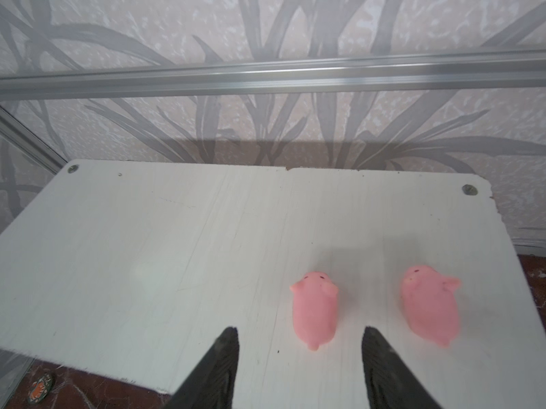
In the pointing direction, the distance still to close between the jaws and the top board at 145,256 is 11 centimetres.
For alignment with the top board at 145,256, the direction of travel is left.
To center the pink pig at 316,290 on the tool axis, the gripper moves 1 centimetre right and 3 centimetres down.
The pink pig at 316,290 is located 6 centimetres from the end effector's fingertips.
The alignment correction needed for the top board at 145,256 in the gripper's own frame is 14 centimetres left and 5 centimetres down.
